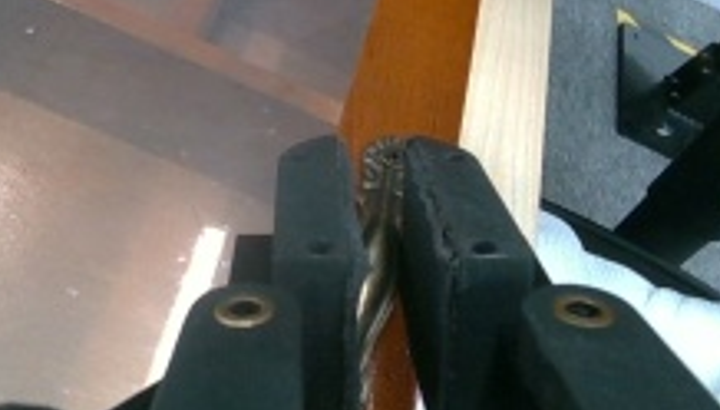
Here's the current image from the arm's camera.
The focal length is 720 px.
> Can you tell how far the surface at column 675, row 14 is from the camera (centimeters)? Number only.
180.2
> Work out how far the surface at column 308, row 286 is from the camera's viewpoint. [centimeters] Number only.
8.0
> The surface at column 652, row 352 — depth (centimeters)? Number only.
6.9
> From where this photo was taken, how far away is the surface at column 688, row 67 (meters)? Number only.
1.546
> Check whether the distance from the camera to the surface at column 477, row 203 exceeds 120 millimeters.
No.
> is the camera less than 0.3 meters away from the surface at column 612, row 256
No.
